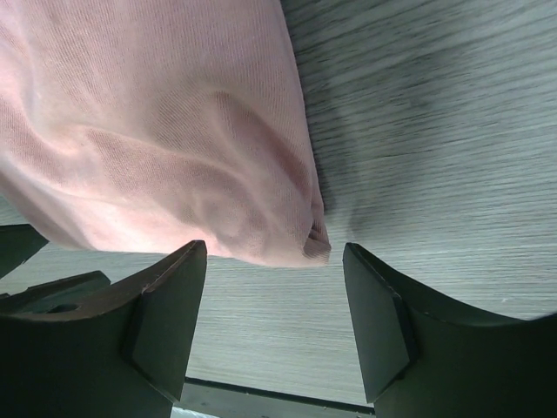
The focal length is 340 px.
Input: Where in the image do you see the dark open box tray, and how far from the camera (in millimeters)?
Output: I can't spot any dark open box tray.
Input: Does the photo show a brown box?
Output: No
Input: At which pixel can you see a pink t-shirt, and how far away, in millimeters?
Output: (157, 131), 110 millimetres
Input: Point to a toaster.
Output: I can't answer that: there isn't a toaster in the photo.
